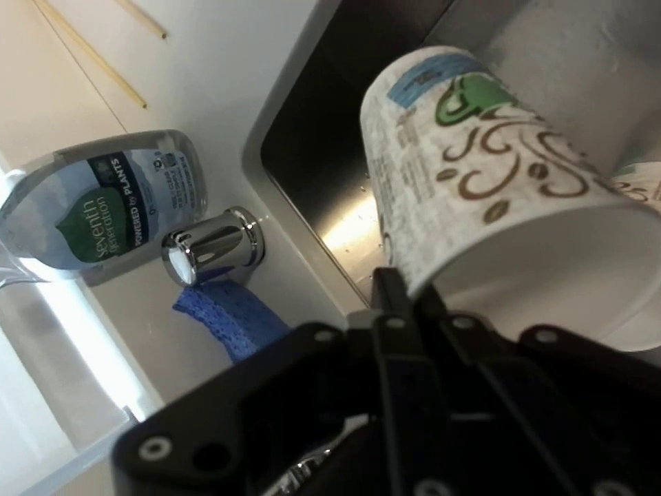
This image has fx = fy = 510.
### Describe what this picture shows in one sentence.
A black gripper holds a printed paper cup by its rim over a metal sink, with a soap bottle, a chrome fitting and a blue sponge on the white counter beside it.

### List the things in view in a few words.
Paper cups, soap bottle, chrome fitting, blue sponge, thin sticks, sink, gripper

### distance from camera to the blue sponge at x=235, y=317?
About 34.4 centimetres.

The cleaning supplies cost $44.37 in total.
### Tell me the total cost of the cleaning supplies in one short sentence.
The cleaning supplies cost $44.37.

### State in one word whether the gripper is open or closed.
Closed

